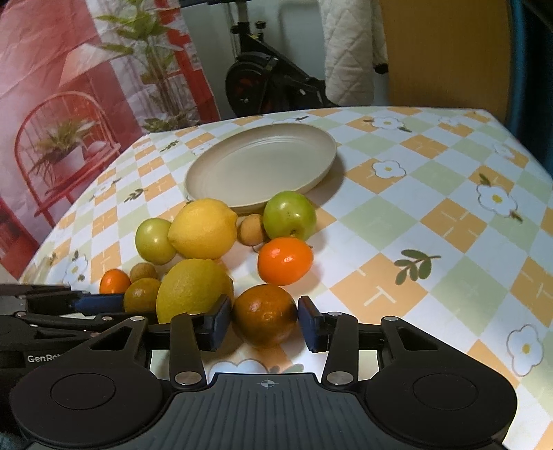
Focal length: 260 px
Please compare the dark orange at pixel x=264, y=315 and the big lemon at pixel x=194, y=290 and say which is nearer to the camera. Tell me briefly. Looks like the dark orange.
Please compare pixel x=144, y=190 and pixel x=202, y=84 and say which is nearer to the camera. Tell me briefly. Looks like pixel x=144, y=190.
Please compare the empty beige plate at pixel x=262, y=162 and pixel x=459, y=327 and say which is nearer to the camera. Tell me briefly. Looks like pixel x=459, y=327.
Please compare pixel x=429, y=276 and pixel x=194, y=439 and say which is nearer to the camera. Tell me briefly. Looks like pixel x=194, y=439.
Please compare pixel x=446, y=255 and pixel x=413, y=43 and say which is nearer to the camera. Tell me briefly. Looks like pixel x=446, y=255.
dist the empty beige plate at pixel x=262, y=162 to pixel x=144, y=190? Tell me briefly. Straight line: 21 cm.
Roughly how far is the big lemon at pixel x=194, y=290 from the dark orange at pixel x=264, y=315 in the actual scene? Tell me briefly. 6 cm
